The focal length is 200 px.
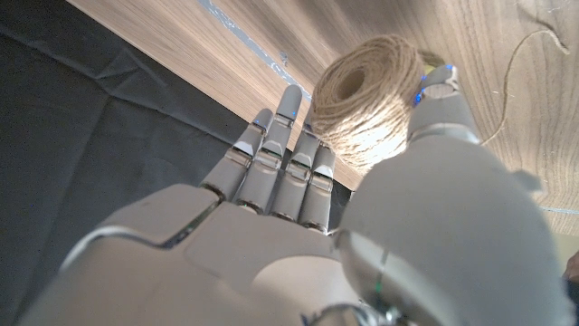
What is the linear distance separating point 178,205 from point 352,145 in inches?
3.50

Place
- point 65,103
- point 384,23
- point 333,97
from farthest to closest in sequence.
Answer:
point 65,103 > point 384,23 > point 333,97

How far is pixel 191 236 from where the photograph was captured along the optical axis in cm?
6.1

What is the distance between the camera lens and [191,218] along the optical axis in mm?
66

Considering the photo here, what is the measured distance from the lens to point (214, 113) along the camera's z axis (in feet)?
1.724

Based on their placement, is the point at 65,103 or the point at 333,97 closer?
the point at 333,97

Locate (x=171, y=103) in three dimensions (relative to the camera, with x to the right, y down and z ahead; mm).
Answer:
(-283, -143, 467)

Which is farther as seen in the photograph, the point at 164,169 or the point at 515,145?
the point at 164,169

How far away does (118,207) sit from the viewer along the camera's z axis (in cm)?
41.6

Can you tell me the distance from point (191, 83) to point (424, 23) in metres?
0.472

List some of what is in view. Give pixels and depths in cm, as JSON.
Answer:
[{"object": "spool", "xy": [370, 89], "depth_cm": 10.0}]

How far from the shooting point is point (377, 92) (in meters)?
0.098

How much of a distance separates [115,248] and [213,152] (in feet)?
1.653

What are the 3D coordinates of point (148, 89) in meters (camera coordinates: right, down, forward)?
(-0.317, -0.164, 0.442)

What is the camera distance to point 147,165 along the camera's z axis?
444 mm

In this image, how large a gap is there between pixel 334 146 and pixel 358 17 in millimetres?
175

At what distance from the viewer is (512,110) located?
0.260 meters

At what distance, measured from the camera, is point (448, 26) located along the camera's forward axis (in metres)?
0.197
